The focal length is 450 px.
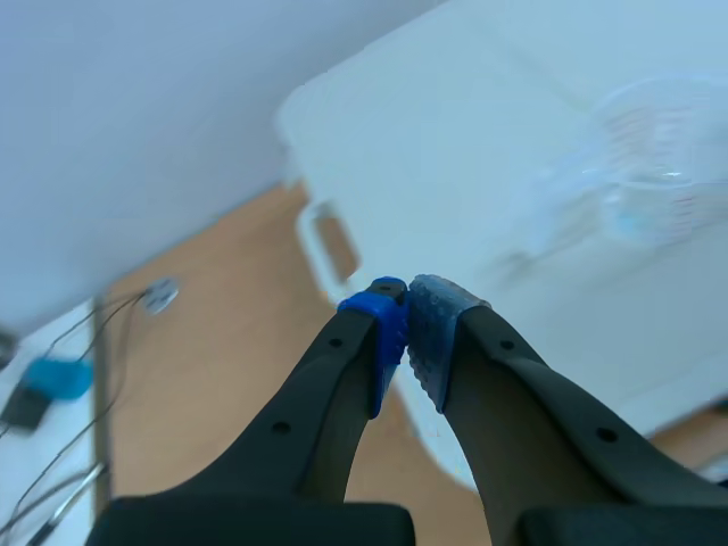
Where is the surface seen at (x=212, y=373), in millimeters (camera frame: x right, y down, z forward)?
(-239, 142, 691)

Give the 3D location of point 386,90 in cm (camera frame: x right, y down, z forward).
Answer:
(2.3, -23.1, 53.8)

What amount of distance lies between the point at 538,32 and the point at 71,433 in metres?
0.88

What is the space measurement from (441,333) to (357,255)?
323mm

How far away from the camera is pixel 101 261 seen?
2.742 ft

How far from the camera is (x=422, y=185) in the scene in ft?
1.46

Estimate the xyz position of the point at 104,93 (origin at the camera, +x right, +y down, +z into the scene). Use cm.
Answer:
(-37.4, -26.9, 63.1)

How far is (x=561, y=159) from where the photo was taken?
0.40 m

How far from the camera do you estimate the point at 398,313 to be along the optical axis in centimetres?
11.7

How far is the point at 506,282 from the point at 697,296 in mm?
129

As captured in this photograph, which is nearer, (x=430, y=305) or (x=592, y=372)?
(x=430, y=305)

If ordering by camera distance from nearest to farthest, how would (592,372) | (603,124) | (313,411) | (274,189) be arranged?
1. (313,411)
2. (592,372)
3. (603,124)
4. (274,189)

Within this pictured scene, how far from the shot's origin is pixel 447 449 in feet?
1.01

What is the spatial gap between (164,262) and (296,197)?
289mm

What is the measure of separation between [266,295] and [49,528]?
455mm

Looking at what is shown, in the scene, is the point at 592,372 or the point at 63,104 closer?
the point at 592,372

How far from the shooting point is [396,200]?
1.460 feet

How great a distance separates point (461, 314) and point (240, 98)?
71.5 cm

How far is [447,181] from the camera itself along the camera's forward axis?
43.6 cm

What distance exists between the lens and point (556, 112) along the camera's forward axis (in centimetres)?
43.4

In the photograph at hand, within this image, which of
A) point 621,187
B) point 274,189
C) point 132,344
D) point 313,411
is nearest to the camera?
point 313,411

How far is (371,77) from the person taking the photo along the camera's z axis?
0.56m

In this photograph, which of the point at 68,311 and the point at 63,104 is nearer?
the point at 63,104
